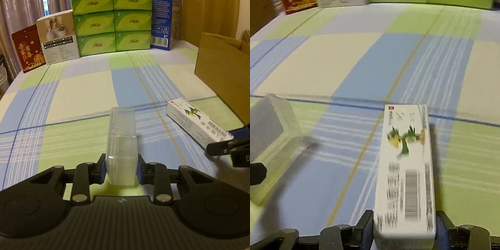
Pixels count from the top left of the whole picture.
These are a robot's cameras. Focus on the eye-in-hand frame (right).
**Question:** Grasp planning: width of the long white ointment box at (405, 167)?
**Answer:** It measures about 35 mm.

